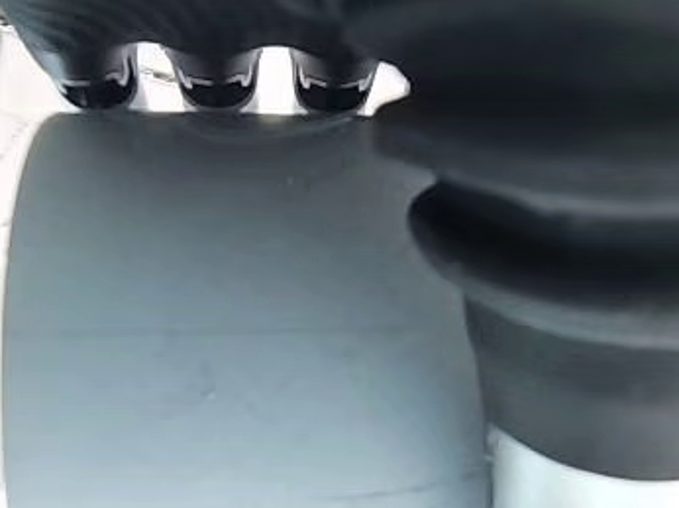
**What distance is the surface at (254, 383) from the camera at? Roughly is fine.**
0.08 m from the camera.

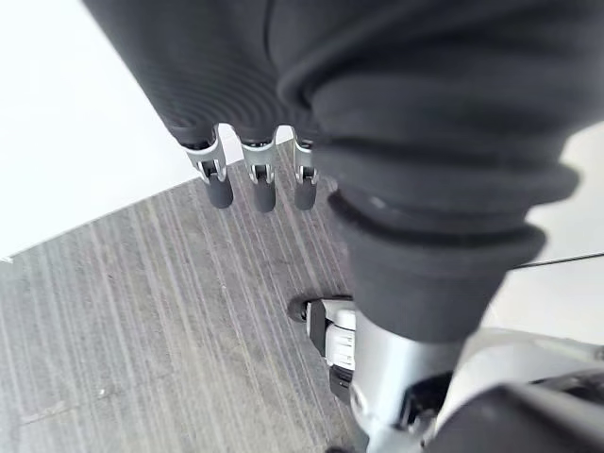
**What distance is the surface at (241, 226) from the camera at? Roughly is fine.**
0.63 m from the camera.

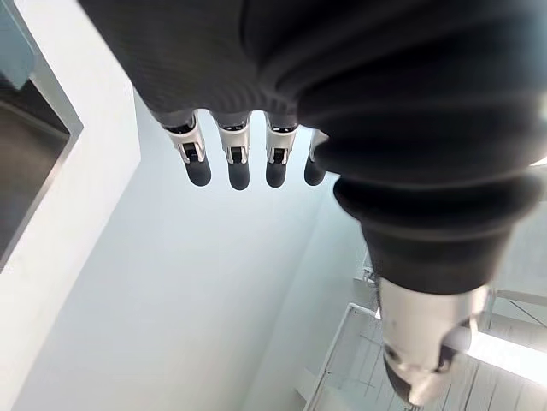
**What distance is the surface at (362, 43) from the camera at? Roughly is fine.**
0.05 m from the camera.

